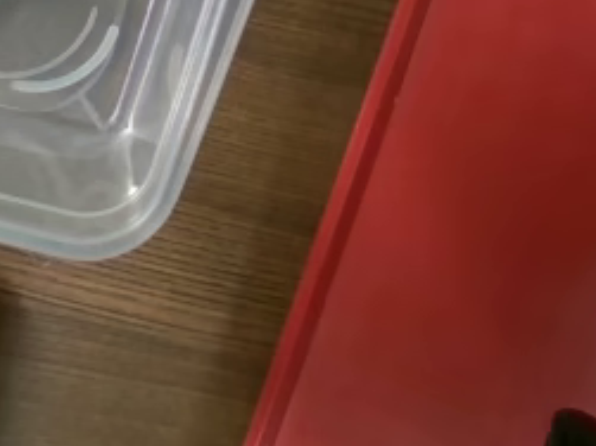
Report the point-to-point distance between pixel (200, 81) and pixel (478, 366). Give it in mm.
Straight-line distance, pixel (200, 81) to pixel (478, 366): 187mm.
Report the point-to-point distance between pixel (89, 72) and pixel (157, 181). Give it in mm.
Straight-line distance, pixel (89, 72) to pixel (157, 181): 101mm.
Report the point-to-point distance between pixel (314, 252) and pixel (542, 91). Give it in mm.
Straight-line distance, pixel (314, 252) to pixel (542, 91): 94mm.
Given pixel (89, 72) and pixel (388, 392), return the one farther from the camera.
Of the pair pixel (89, 72) and pixel (388, 392), the one farther out is pixel (388, 392).
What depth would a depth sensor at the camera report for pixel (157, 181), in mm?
Pixel (157, 181) appears at a camera distance of 153mm.
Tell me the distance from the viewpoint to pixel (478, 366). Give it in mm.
Judging by eye, pixel (478, 366) is 297mm from the camera.
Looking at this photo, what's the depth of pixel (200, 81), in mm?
From the lens, pixel (200, 81) is about 149mm away.
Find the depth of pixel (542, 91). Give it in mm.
In camera coordinates, pixel (542, 91) has a depth of 273mm.
